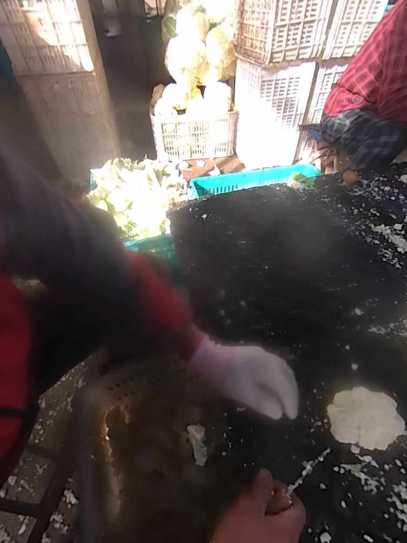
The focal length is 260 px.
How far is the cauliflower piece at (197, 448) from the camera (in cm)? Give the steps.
Opposite edges: (194, 424), (203, 466)
True size ≈ 6.5 cm
Size in the image = √((203 - 194)² + (466 - 424)²) = 43 px
Distance = focal length × true size / size in the image = 260 × 6.5 / 43 = 39.3 cm
